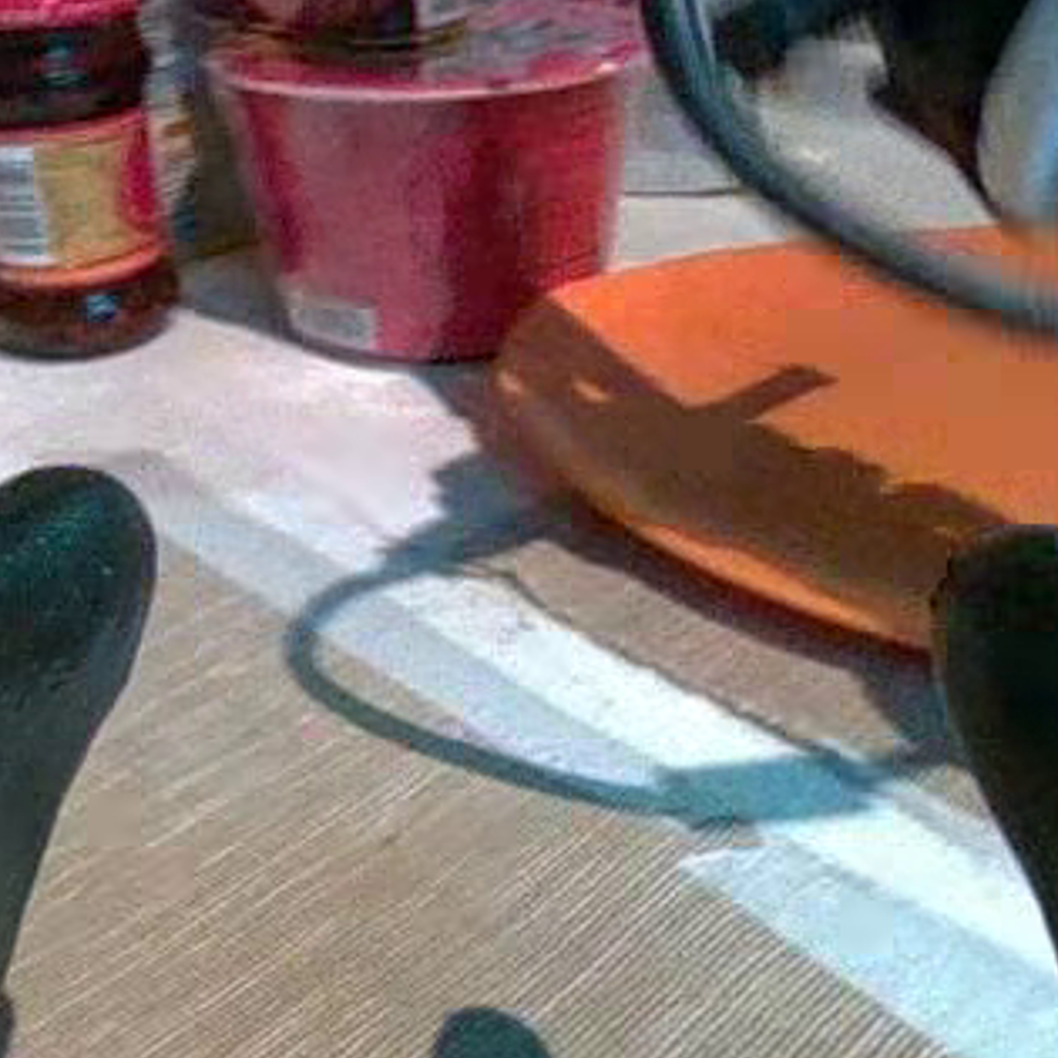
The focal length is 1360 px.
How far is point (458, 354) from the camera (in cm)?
38.5
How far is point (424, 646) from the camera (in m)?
0.266
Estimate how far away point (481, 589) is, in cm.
28.2
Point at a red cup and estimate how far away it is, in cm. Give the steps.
Position in the image: (431, 189)
Edges: (256, 216), (618, 166)
Size in the image = √((618 - 256)² + (216 - 166)²) = 365 px
True size ≈ 10.2 cm
Depth = focal length × true size / size in the image = 1360 × 10.2 / 365 = 38.0 cm
